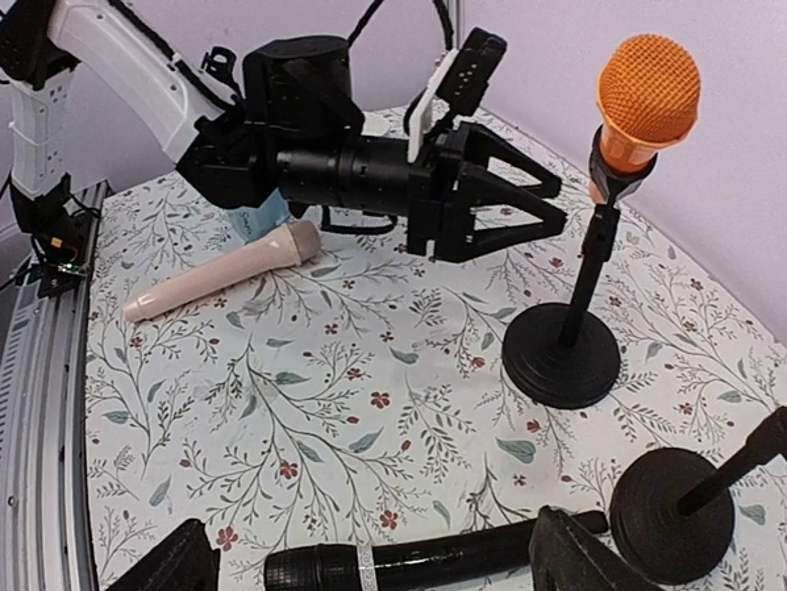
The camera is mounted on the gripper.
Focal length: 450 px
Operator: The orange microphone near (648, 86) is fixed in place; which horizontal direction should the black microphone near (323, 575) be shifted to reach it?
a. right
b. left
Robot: a
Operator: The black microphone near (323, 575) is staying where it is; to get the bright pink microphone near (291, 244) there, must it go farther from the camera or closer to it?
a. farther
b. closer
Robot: b
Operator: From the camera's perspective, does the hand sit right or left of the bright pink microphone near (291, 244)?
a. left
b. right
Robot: b
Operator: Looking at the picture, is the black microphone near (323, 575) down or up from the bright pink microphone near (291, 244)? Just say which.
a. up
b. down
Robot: b
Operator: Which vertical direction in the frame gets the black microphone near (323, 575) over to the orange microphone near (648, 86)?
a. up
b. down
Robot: a
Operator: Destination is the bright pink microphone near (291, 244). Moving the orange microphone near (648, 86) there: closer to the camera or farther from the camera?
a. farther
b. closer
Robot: a
